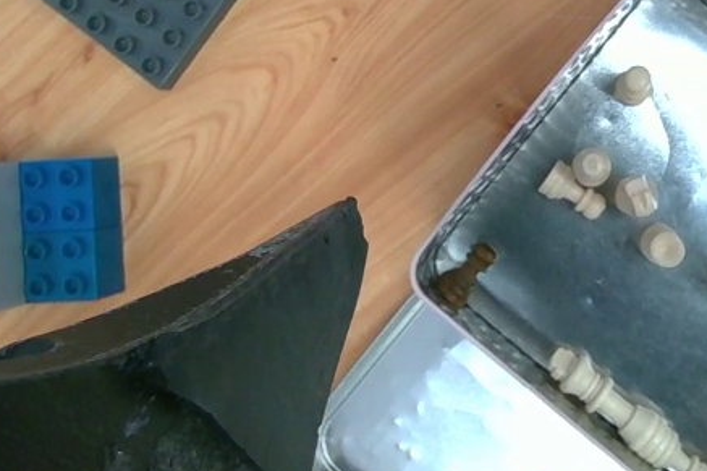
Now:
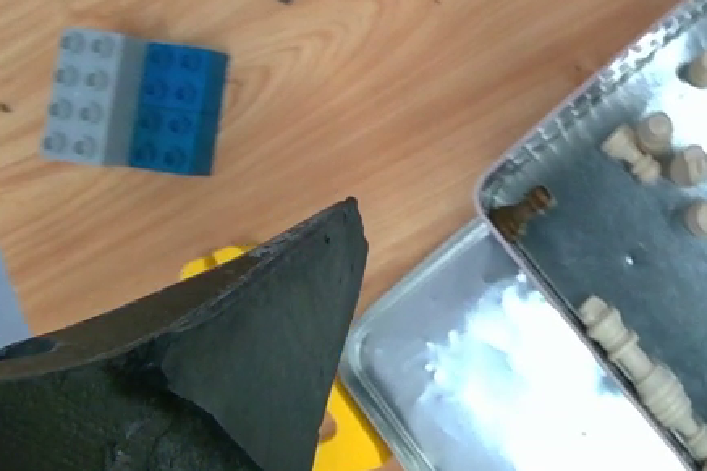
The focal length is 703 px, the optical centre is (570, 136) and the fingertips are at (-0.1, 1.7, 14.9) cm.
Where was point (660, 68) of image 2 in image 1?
[586, 91]
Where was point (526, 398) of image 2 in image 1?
[509, 460]
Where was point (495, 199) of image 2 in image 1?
[437, 265]
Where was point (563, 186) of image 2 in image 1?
[506, 237]
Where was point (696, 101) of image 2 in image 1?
[630, 119]
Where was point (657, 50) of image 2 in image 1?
[580, 72]
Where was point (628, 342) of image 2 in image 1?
[604, 388]
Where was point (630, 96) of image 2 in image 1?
[560, 126]
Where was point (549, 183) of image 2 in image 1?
[490, 237]
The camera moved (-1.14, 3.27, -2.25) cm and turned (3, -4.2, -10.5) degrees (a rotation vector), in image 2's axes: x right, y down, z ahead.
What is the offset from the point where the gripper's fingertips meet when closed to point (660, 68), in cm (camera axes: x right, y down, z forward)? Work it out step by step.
In image 1: (586, 91)
Lens distortion: small
Corrected for the turn = (586, 91) rotated by (-3, 4.2, 10.5) degrees = (642, 136)
Shift in y = 136 - 68 = 68 px
Pixels from centre = 136 - 136 = 0 px
Depth = (focal length × move down - pixels from centre × move ahead) / shift = (703 × 3.27 - 0 × (-2.25)) / 68 = (2298.81 - 0) / 68 = 2298.81 / 68 = 33.8 cm
Right of the camera = (x - centre x) × depth / focal length = (660 - 570) × 33.8 / 703 = 4.3 cm
Down from the camera = (y - centre y) × depth / focal length = (68 - 136) × 33.8 / 703 = -3.3 cm
Offset = (right, down, depth) - fingertips = (4.3, -3.3, 33.8) - (-0.1, 1.7, 14.9) = (4.4, -5.0, 18.9) cm
Between the fingers? no
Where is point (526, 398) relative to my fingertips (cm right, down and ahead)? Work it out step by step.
In image 1: (509, 460)
Lens distortion: small
Corrected for the turn = (509, 460) rotated by (-3, 4.2, 10.5) degrees = (497, 491)
Shift in y = 491 - 398 = 93 px
Pixels from centre = 491 - 136 = 355 px
Depth = (focal length × move down - pixels from centre × move ahead) / shift = (703 × 3.27 - 355 × (-2.25)) / 93 = (2298.81 - (-798.75)) / 93 = 3097.56 / 93 = 33.3 cm
Right of the camera = (x - centre x) × depth / focal length = (526 - 570) × 33.3 / 703 = -2.1 cm
Down from the camera = (y - centre y) × depth / focal length = (398 - 136) × 33.3 / 703 = 12.4 cm
Offset = (right, down, depth) - fingertips = (-2.1, 12.4, 33.3) - (-0.1, 1.7, 14.9) = (-2.0, 10.7, 18.4) cm
Between the fingers? no
